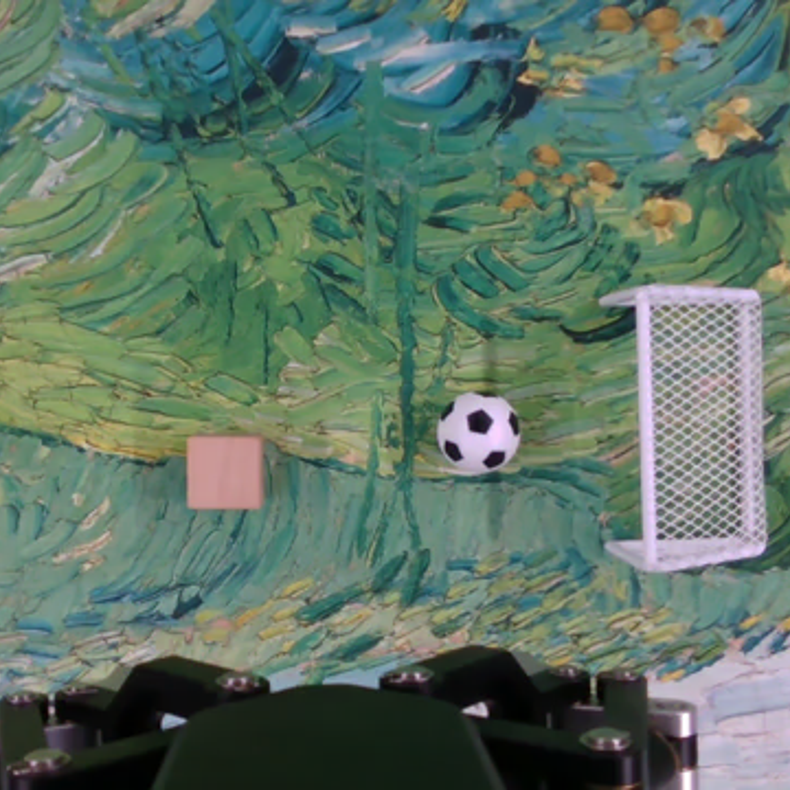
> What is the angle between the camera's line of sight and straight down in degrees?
4
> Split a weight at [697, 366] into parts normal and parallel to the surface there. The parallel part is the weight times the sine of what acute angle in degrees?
3
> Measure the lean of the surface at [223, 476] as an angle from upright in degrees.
89
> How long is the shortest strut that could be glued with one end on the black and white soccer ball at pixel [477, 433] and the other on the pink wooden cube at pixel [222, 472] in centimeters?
7.5
